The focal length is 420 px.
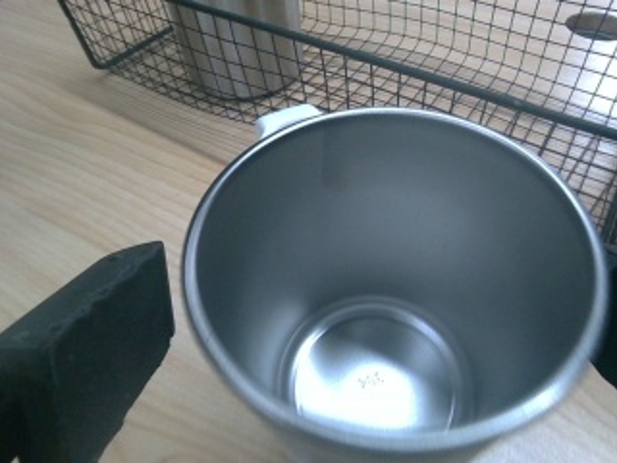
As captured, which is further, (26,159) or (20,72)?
(20,72)

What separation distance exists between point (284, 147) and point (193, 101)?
0.24 meters

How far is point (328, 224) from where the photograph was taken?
118mm

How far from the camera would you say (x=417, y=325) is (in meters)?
0.13

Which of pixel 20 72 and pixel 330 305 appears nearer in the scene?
pixel 330 305

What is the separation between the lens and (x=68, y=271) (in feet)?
0.72

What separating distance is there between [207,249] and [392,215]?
5.5 cm

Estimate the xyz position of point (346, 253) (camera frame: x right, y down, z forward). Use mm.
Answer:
(11, 7, 125)

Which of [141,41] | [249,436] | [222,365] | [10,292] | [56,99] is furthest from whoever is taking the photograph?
[141,41]

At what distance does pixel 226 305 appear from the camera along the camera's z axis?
95 mm

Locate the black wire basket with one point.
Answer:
[506, 87]

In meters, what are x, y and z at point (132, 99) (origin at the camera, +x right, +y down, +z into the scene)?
(-0.130, -0.098, 0.317)

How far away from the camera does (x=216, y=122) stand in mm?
289

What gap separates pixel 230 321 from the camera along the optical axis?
9.6 cm

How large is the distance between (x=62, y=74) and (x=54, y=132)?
3.18 inches

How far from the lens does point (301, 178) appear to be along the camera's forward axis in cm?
10.4

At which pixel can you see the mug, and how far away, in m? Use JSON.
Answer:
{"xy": [390, 290], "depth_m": 0.132}

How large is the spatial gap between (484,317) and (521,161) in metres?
0.04

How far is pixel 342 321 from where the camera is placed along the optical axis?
0.14 metres
